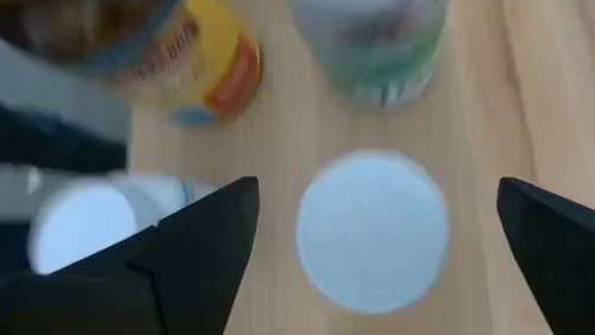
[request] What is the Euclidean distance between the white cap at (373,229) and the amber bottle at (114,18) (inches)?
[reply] 4.3
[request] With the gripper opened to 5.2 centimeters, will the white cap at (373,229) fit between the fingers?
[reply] yes
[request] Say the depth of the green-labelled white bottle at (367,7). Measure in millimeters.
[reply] 116
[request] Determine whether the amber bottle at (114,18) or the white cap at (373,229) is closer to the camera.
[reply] white cap
